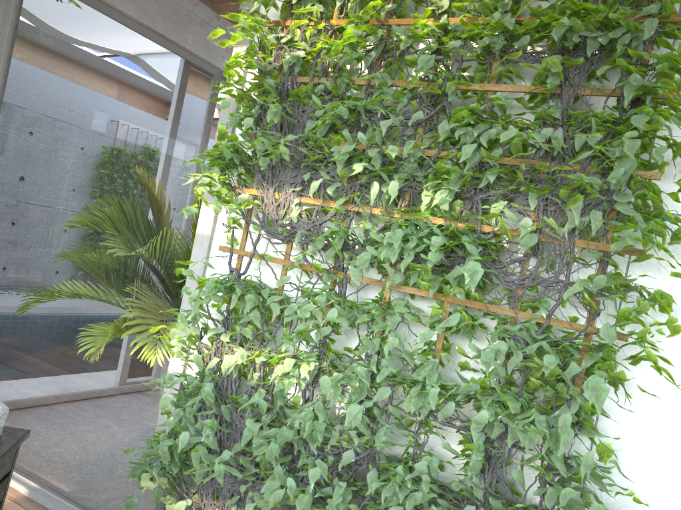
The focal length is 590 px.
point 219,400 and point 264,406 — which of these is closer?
point 264,406

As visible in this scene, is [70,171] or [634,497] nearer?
[634,497]

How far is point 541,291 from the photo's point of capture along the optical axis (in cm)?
164

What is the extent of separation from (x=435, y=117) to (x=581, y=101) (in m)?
0.43

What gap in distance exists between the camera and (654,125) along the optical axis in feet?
4.79

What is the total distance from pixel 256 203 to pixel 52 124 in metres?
1.50

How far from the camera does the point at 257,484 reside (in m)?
2.01

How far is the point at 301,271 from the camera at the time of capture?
2073 mm

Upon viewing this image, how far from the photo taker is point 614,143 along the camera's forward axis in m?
1.57

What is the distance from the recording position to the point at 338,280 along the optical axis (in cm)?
192

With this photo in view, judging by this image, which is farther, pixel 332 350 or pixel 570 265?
pixel 332 350

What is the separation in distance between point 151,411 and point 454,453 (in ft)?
4.60

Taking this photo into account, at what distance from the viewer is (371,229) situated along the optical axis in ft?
5.90

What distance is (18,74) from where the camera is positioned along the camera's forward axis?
3140mm

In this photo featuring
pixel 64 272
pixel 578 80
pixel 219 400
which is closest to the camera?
pixel 578 80

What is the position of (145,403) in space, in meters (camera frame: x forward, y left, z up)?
(2.50, 0.83, -0.63)

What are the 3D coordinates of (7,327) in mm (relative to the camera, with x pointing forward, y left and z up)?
(2981, 1683, -368)

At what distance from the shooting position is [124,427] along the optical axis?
255 cm

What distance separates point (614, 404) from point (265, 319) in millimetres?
1142

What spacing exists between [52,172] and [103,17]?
31.4 inches

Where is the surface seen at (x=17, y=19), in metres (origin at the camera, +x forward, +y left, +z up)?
(3.19, 1.75, 1.28)

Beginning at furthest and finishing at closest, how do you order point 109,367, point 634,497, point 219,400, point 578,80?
point 109,367 → point 219,400 → point 578,80 → point 634,497

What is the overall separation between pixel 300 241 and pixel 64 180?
1.52 meters
